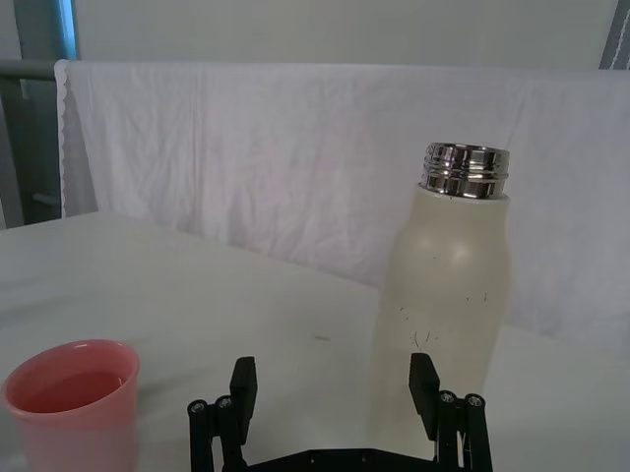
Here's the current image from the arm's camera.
How far is the surface at (x=14, y=354) from where the picture was taken? Round it.
0.37 m.
I'm trying to figure out how much farther back the surface at (x=534, y=116) is than the surface at (x=533, y=422). Any idea? Round it.
About 0.14 m.
How far away from the viewer does the surface at (x=355, y=147) sit? Round it.
I'd estimate 0.59 m.
What's the additional depth of the surface at (x=370, y=196) compared with the surface at (x=346, y=443)? Round it.
The surface at (x=370, y=196) sits 0.30 m further back.
Depth to the surface at (x=545, y=54), please. Round it.
0.62 m or so.
How far off is the surface at (x=355, y=147) from the surface at (x=533, y=422)? Round it.
Roughly 0.41 m in a straight line.
How far is it from the surface at (x=14, y=354) over to the surface at (x=370, y=196)? Round it.
That's roughly 0.47 m.
